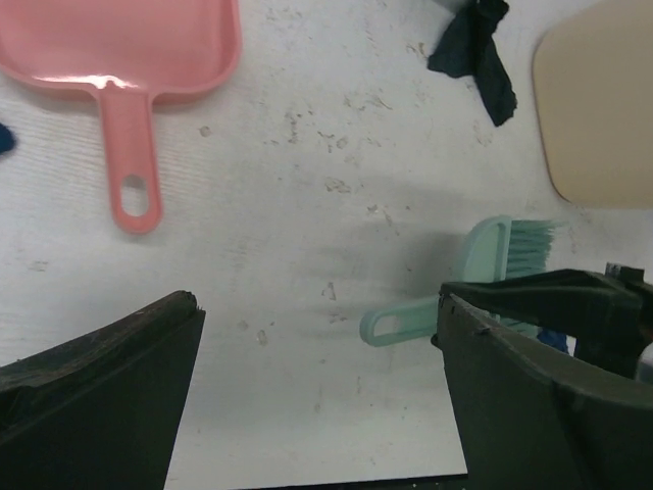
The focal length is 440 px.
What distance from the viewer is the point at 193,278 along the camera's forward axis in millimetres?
290

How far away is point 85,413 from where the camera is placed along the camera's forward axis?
0.08 meters

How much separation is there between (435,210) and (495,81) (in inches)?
5.07

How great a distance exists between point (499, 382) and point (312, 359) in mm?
249

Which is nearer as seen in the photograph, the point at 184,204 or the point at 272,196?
the point at 184,204

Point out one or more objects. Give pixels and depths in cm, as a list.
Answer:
- pink dustpan [100,41]: 26.2 cm

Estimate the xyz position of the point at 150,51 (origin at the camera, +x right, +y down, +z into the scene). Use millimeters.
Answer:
(-109, -119, 274)

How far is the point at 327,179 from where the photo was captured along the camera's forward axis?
327mm

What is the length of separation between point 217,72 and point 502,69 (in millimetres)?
249

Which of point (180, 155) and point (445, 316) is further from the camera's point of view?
point (180, 155)

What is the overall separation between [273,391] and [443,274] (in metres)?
0.17

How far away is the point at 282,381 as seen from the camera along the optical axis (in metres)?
0.32

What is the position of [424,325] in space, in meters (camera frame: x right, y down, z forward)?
(0.060, 0.049, 0.269)

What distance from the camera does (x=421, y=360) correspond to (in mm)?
370

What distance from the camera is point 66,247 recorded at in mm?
259

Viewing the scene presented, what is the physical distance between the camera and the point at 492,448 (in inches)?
3.67

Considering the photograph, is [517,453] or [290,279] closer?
[517,453]

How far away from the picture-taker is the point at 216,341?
29.8 cm
